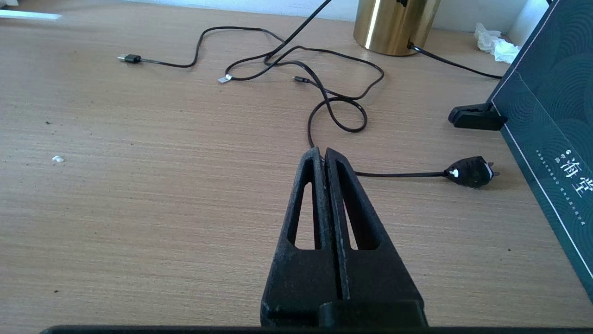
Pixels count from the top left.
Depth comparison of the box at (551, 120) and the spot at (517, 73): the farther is the spot at (517, 73).
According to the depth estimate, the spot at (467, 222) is 30.2 cm from the camera.
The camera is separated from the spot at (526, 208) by 31.9 cm.
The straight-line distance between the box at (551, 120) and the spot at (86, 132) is 51.4 cm.
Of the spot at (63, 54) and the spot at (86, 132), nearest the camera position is the spot at (86, 132).
